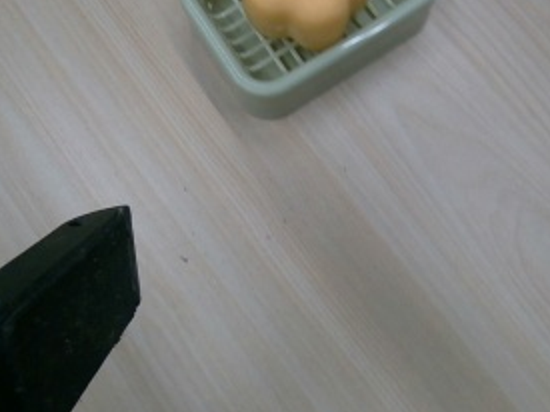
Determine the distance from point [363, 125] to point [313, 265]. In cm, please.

Best guess: 8.1 centimetres.

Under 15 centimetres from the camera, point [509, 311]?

no

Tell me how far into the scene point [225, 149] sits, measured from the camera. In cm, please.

About 24.1 centimetres.

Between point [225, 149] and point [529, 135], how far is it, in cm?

roughly 16.9 centimetres

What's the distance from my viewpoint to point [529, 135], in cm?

About 22.9 centimetres from the camera.

